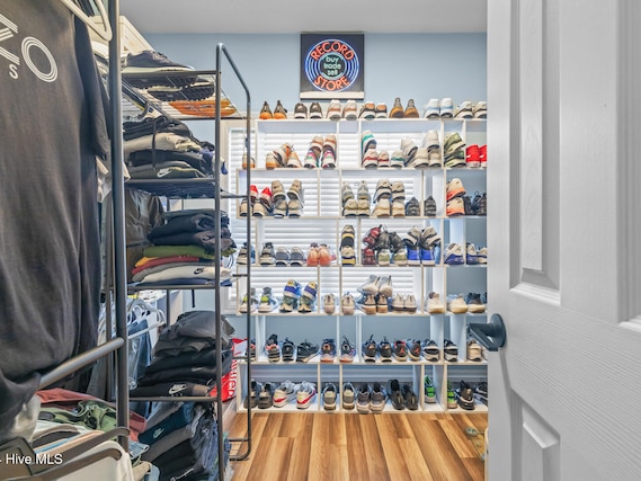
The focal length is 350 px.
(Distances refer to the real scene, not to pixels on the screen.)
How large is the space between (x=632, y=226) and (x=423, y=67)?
2.96 m

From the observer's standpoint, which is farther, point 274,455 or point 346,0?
point 346,0

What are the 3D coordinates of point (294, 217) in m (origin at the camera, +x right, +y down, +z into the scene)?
(-0.19, -0.17, 2.62)

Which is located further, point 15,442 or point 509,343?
point 509,343

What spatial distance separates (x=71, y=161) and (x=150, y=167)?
988mm

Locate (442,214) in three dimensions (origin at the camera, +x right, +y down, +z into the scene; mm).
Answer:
(899, -192, 2613)

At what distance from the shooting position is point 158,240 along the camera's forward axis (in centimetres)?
161

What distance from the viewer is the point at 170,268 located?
5.16 feet

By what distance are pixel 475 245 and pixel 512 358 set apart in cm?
240

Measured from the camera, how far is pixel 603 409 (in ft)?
1.27

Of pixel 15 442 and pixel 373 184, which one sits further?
pixel 373 184

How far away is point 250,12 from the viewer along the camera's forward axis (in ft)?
8.63

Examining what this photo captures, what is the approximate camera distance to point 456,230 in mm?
2738

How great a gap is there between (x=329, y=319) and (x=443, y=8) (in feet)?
8.21

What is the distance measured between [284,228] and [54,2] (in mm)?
2425

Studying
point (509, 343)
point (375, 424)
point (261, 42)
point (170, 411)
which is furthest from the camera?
point (261, 42)

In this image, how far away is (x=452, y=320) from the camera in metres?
2.73

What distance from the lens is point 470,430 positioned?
2.15 meters

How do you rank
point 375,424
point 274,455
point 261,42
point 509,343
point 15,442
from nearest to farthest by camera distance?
point 15,442, point 509,343, point 274,455, point 375,424, point 261,42

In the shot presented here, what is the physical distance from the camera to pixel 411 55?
2.90 m

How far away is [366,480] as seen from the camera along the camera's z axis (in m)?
1.72

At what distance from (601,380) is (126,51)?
7.68 feet

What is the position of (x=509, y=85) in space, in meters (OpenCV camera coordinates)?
(0.33, -0.27, 0.61)
